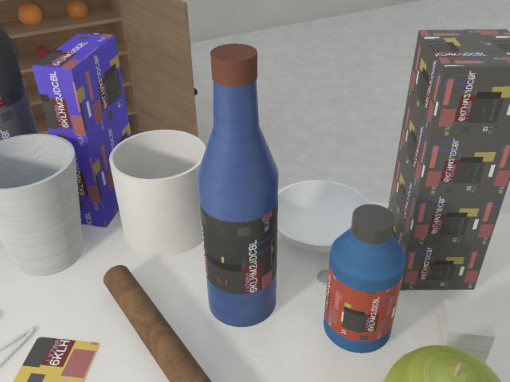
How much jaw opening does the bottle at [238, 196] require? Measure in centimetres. 5.7
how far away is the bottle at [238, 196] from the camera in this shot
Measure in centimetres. 37.5
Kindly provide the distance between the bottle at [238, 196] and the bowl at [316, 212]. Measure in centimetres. 21.4
